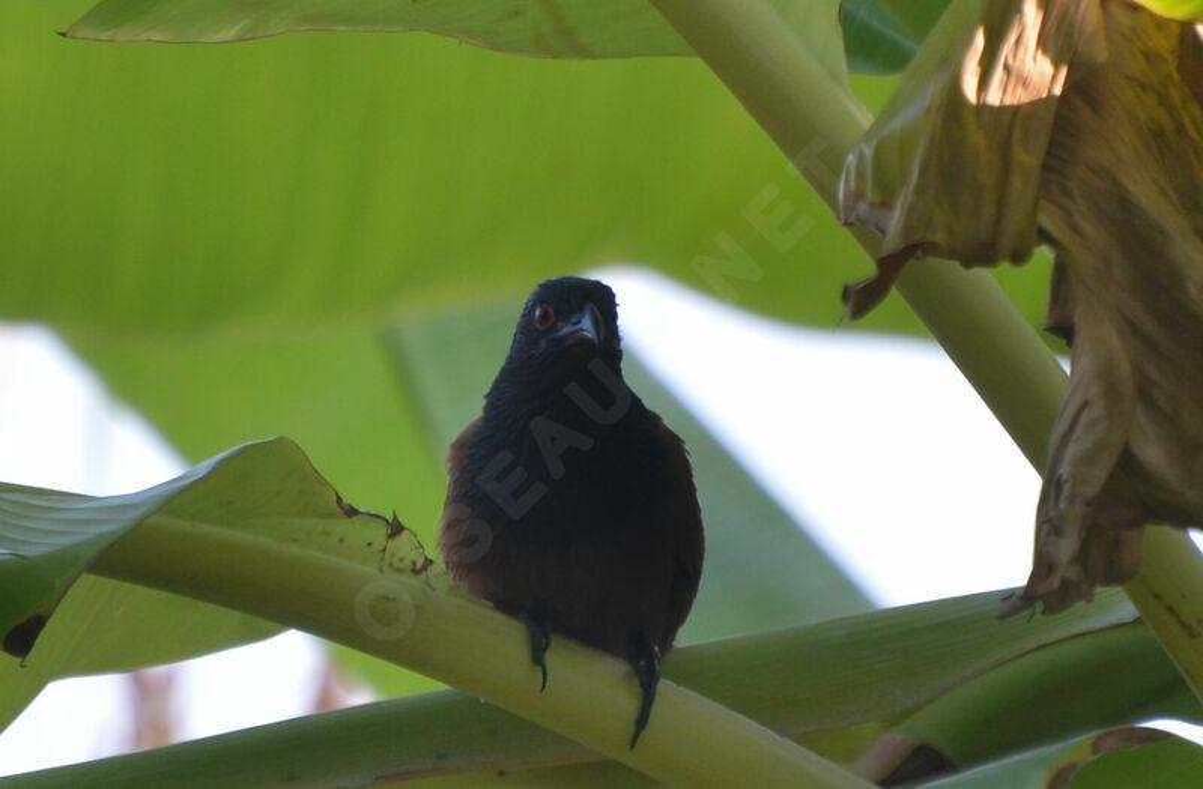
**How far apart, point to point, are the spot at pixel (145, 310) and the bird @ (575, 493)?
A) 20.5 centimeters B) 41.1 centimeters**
A)

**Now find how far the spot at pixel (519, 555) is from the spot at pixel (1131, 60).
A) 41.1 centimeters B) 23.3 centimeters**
A)

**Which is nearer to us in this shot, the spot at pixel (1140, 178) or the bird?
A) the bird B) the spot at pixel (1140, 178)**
B)

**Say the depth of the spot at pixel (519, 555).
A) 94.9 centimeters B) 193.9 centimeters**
A)

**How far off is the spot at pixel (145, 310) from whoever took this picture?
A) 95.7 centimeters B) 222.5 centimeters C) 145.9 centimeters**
A)

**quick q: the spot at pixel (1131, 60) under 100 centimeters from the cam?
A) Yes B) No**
A)

